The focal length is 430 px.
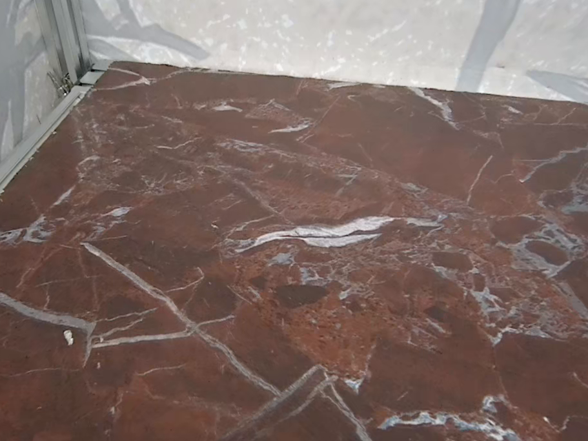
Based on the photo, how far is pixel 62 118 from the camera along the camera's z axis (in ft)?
1.185

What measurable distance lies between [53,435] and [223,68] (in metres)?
0.375

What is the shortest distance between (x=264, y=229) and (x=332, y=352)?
0.085 meters

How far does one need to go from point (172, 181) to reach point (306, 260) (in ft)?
0.357

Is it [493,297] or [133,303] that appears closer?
[133,303]

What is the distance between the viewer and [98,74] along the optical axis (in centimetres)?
42.4

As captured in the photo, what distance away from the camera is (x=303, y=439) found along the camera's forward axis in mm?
184

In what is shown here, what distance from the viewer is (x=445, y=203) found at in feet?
1.008

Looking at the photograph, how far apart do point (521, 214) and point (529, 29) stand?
0.192m

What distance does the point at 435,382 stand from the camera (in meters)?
0.213

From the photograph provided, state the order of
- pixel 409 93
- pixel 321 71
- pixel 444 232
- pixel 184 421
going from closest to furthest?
pixel 184 421 → pixel 444 232 → pixel 409 93 → pixel 321 71

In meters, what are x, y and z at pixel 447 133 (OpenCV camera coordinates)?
(0.108, -0.060, 0.367)

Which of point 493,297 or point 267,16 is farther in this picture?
point 267,16

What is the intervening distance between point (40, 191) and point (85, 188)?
31 millimetres

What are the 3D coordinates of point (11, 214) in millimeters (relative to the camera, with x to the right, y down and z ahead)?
(-185, -5, 252)

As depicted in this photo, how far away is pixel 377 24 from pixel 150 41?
0.722 feet

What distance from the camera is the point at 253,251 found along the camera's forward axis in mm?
257

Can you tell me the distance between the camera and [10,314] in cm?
20.1

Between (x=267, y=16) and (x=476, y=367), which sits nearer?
(x=476, y=367)

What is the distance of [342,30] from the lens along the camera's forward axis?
1.414 feet

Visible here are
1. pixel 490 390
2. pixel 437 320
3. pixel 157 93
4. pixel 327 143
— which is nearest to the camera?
pixel 490 390

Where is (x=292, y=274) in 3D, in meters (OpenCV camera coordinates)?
(-0.003, 0.028, 0.248)

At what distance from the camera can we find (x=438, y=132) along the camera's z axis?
0.368 m
